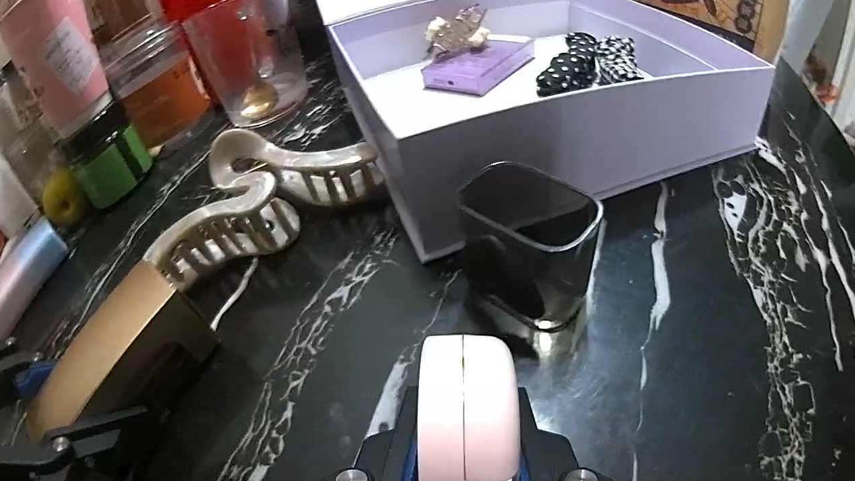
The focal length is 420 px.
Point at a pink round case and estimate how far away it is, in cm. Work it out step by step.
Position in the image: (468, 430)
Opposite edges: (415, 433), (520, 433)
Span in the image = 520 - 415 = 105 px
True span ≈ 2.1 cm
Distance = focal length × true span / span in the image = 420 × 2.1 / 105 = 8.4 cm
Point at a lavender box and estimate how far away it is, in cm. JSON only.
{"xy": [583, 125], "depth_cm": 15.3}
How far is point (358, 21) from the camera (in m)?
0.267
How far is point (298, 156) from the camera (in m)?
0.183
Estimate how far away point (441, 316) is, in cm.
15.7
